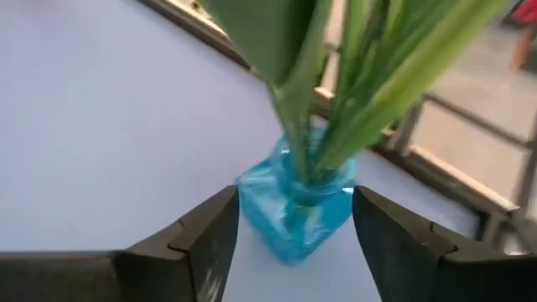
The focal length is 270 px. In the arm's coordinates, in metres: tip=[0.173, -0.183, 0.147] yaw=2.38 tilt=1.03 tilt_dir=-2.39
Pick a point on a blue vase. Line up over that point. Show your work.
Blue vase: pixel (295, 209)
Going straight down, the gripper lands at: (268, 282)
Offset right in the picture ≈ 0.009 m
Offset up in the picture ≈ 0.022 m
Picture right, in the arm's axes = (cos(yaw), sin(yaw)) = (cos(2.38), sin(2.38)) = (-0.724, 0.690)
Picture up, in the arm's axes = (-sin(yaw), cos(yaw)) = (-0.690, -0.724)
Move = offset right * picture right + offset up * picture up = 0.009 * (-0.724, 0.690) + 0.022 * (-0.690, -0.724) = (-0.022, -0.010) m
New position = tip + move = (0.173, -0.183) + (-0.022, -0.010) = (0.151, -0.193) m
Length of the move = sqrt((-0.022)^2 + (-0.010)^2) = 0.024 m
Already lined up (within 0.02 m)? 0.024 >= 0.02, so no
